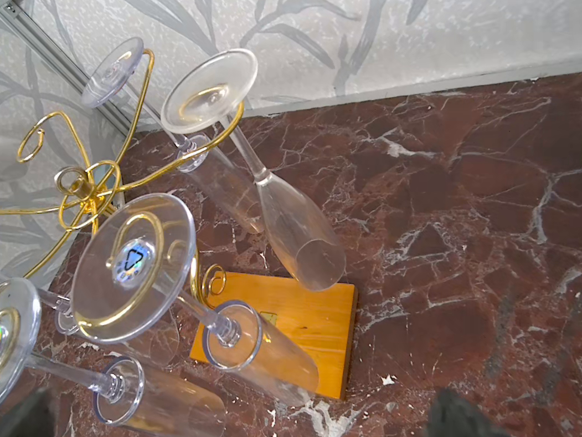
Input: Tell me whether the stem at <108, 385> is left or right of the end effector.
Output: left
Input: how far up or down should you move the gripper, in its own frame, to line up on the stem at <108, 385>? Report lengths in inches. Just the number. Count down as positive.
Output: 6.1
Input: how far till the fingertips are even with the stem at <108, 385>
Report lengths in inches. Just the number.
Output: 4.9
